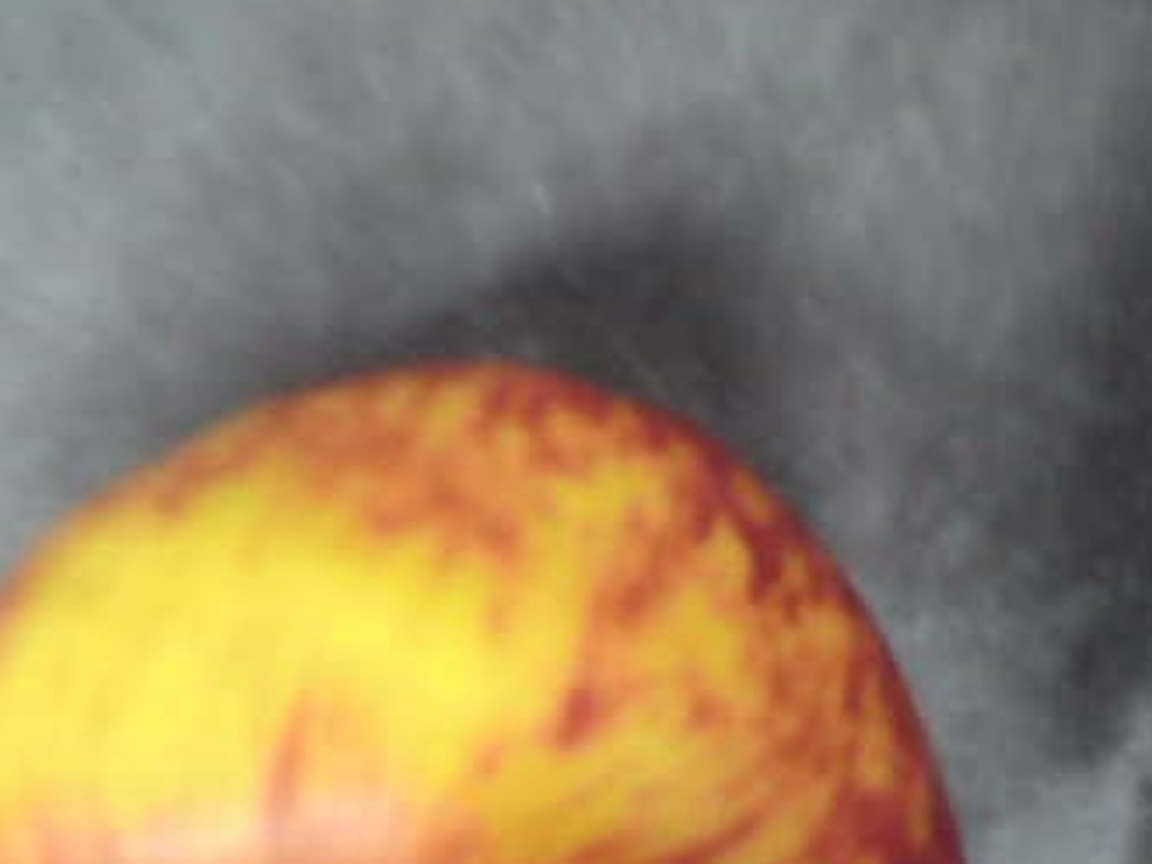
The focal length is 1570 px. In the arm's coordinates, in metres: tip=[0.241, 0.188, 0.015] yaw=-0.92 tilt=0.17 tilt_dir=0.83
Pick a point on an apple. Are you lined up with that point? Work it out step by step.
Apple: at (383, 841)
Spot straight below the gripper: (583, 821)
Offset right in the picture ≈ -0.009 m
Offset up in the picture ≈ 0.023 m
Picture right, in the arm's axes = (cos(yaw), sin(yaw)) = (cos(-0.92), sin(-0.92)) = (0.606, -0.796)
Picture up, in the arm's axes = (-sin(yaw), cos(yaw)) = (0.796, 0.606)
Move = offset right × picture right + offset up × picture up = -0.009 × (0.606, -0.796) + 0.023 × (0.796, 0.606) = (0.013, 0.021) m
Target = tip + move = (0.241, 0.188) + (0.013, 0.021) = (0.254, 0.209) m
Length of the move = √(0.013² + 0.021²) = 0.025 m
Lined up (within 0.02 m)? 0.025 ≥ 0.02, so no
